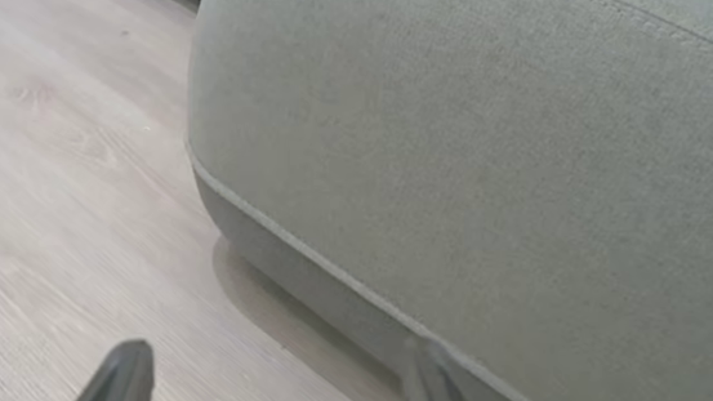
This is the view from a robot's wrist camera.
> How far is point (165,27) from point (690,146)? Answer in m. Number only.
0.858
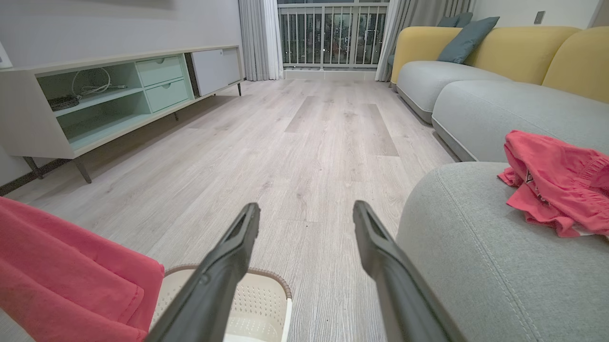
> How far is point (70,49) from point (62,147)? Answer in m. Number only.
0.743
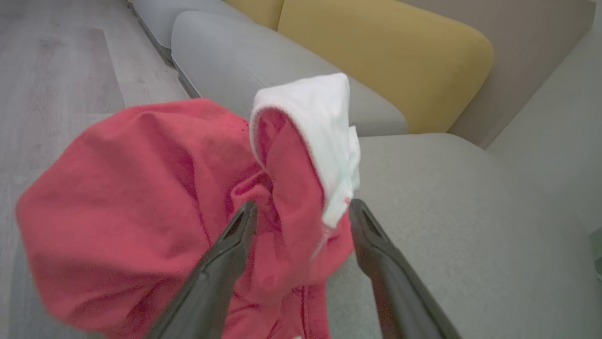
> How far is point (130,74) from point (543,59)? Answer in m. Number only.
1.855
